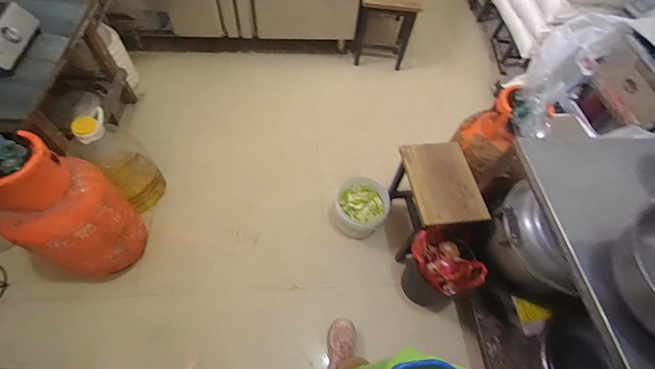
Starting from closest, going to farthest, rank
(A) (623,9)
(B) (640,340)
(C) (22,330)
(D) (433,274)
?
(B) (640,340) → (D) (433,274) → (C) (22,330) → (A) (623,9)

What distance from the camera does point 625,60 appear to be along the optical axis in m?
1.419

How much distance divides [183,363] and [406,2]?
2.176 meters

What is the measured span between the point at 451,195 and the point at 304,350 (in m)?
0.893

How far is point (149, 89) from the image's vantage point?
6.825 ft

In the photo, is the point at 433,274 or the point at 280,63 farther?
the point at 280,63

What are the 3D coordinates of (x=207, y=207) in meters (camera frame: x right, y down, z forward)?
(-0.609, 0.116, 1.632)

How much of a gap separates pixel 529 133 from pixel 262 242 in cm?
122.3

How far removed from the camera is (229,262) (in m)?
1.542

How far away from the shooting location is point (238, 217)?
1617mm

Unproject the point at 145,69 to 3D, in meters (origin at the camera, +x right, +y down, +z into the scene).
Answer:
(-1.219, -0.766, 2.155)

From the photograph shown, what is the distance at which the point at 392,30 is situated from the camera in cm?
221.9

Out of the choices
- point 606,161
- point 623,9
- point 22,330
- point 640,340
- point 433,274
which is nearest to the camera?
point 640,340

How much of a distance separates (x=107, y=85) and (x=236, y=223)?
107.2 centimetres

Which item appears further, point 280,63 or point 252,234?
point 280,63

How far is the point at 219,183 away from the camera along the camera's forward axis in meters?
1.694

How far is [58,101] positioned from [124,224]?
828mm

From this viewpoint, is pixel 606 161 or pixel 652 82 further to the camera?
pixel 652 82

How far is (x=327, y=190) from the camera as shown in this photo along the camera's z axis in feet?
5.672

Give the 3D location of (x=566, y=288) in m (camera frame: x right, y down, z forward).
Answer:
(0.786, 0.341, 1.059)

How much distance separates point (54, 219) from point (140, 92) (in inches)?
51.70

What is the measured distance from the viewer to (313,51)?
2308mm

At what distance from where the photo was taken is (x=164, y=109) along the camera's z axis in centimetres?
200.9
